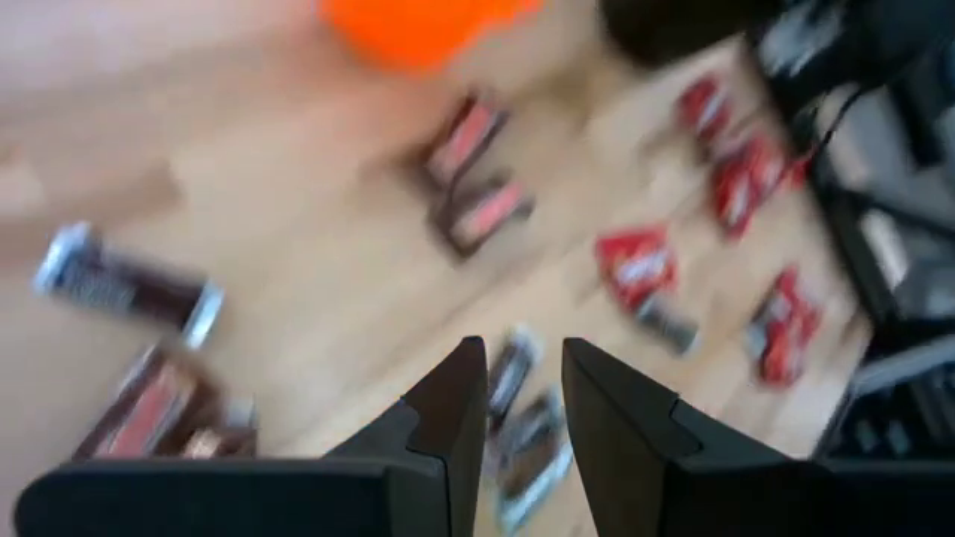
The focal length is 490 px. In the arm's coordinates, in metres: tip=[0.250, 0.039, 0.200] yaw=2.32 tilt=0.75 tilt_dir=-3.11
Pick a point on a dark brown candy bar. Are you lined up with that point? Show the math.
Dark brown candy bar: at (111, 282)
Going straight down, the gripper lands at: (312, 363)
Gap right in the picture ≈ -0.102 m
Gap up in the picture ≈ 0.039 m
Picture right, in the arm's axes = (cos(yaw), sin(yaw)) = (cos(2.32), sin(2.32)) = (-0.681, 0.732)
Picture up, in the arm's axes = (-sin(yaw), cos(yaw)) = (-0.732, -0.681)
Move = gap right · picture right + gap up · picture up = -0.102 · (-0.681, 0.732) + 0.039 · (-0.732, -0.681) = (0.041, -0.101) m
Goal = tip + move = (0.250, 0.039) + (0.041, -0.101) = (0.291, -0.062) m
Distance to move = √(0.041² + (-0.101)²) = 0.109 m
Lined up (within 0.02 m)? 0.109 ≥ 0.02, so no
